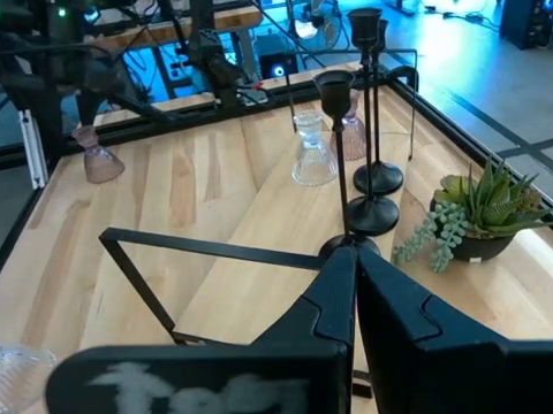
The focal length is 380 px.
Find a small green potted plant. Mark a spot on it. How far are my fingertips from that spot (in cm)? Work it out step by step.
Where the fingertips would meet: pixel (361, 271), depth ≈ 10.9 cm
Small green potted plant: pixel (484, 208), depth ≈ 39.3 cm
Ahead = object depth − fingertip depth = 39.3 − 10.9 = 28.4 cm
Right of the fingertips ≈ 15.8 cm
Down from the fingertips ≈ -1.7 cm
Straight-line distance = √(ahead² + right² + down²) = √(28.4² + 15.8² + (-1.7)²) = 32.5 cm
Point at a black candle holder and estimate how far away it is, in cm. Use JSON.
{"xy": [333, 82], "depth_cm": 35.6}
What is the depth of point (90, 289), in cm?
48.1
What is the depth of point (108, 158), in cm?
68.2
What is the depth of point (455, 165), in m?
0.61
